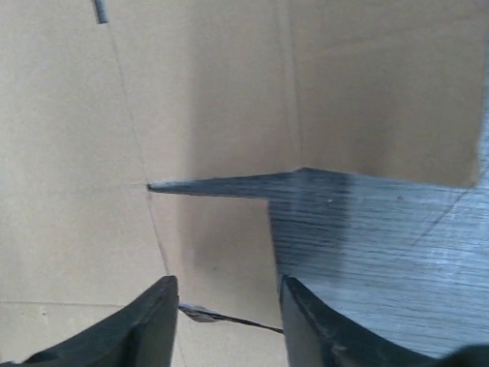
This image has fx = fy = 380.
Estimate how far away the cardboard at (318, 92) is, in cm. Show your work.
True size ≈ 12.1 cm
Edges: (127, 92), (483, 92)
Size in pixels = 483 − 127 = 356 px
Distance from the camera = focal length × true size ÷ size in pixels = 380 × 12.1 ÷ 356 = 12.9 cm
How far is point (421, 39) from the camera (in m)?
0.11
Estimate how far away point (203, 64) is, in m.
0.13
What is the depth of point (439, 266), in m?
0.14
